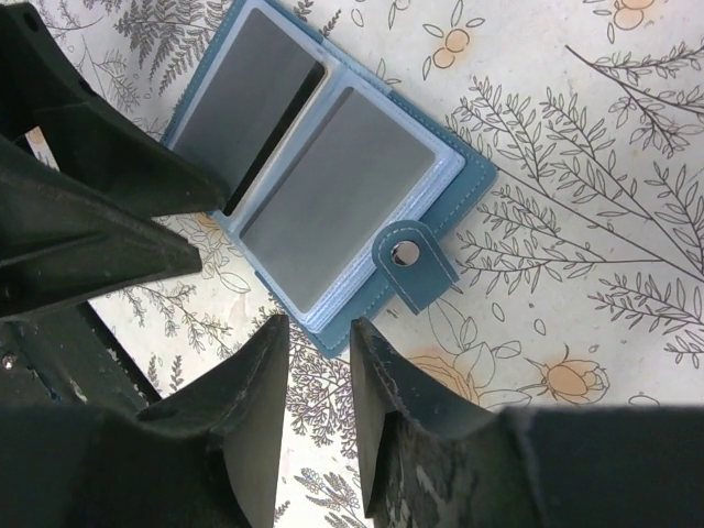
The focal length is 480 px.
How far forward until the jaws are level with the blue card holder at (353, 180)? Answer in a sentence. I'd say 7.4 centimetres.
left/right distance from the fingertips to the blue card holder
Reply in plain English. Roughly 1.4 centimetres to the right for the blue card holder.
